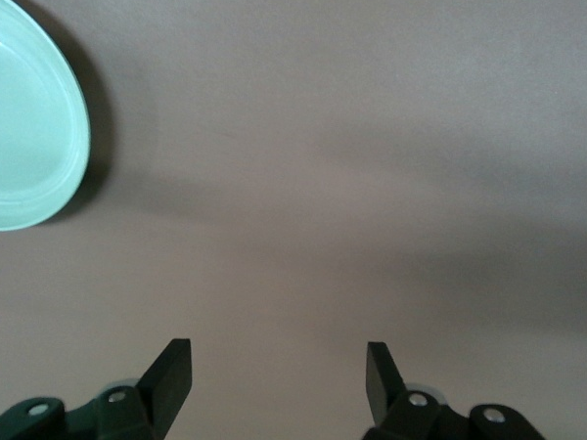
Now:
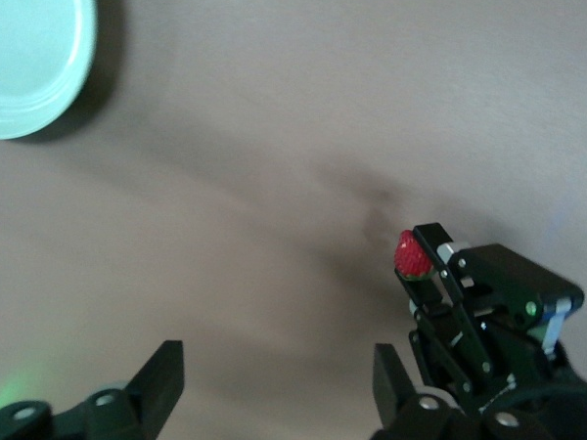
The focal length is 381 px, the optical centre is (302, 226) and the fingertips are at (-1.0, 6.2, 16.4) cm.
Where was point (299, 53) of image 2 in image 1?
[260, 85]
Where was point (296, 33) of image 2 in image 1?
[253, 70]
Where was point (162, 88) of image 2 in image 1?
[153, 146]
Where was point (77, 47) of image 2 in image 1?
[74, 131]
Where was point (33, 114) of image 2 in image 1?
[51, 198]
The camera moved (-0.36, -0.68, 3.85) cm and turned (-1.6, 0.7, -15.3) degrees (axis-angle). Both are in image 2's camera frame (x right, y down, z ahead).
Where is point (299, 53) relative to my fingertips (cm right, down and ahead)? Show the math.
In image 1: (260, 85)
Lens distortion: small
With the camera's turn undone = (260, 85) rotated by (1.6, -0.7, 15.3) degrees = (295, 66)
Shift in y = 66 - 53 = 13 px
Pixels from centre = 66 - 226 = -160 px
Depth = (focal length · move down - pixels from centre · move ahead) / shift = (381 · (-0.68) - (-160) · 3.85) / 13 = (-259.08 - (-616)) / 13 = 356.92 / 13 = 27.5 cm
Right of the camera = (x - centre x) · depth / focal length = (299 - 302) · 27.5 / 381 = -0.2 cm
Down from the camera = (y - centre y) · depth / focal length = (53 - 226) · 27.5 / 381 = -12.5 cm
Offset = (right, down, depth) - fingertips = (-0.2, -12.5, 27.5) - (-1.0, 6.2, 16.4) = (0.8, -18.7, 11.1) cm
Would the fingertips close on that exact spot? no
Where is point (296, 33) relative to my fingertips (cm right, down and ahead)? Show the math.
In image 1: (253, 70)
Lens distortion: small
With the camera's turn undone = (253, 70) rotated by (1.6, -0.7, 15.3) degrees = (293, 49)
Shift in y = 49 - 33 = 16 px
Pixels from centre = 49 - 226 = -177 px
Depth = (focal length · move down - pixels from centre · move ahead) / shift = (381 · (-0.68) - (-177) · 3.85) / 16 = (-259.08 - (-681.45)) / 16 = 422.37 / 16 = 26.4 cm
Right of the camera = (x - centre x) · depth / focal length = (296 - 302) · 26.4 / 381 = -0.4 cm
Down from the camera = (y - centre y) · depth / focal length = (33 - 226) · 26.4 / 381 = -13.4 cm
Offset = (right, down, depth) - fingertips = (-0.4, -13.4, 26.4) - (-1.0, 6.2, 16.4) = (0.6, -19.6, 10.0) cm
Would the fingertips close on that exact spot? no
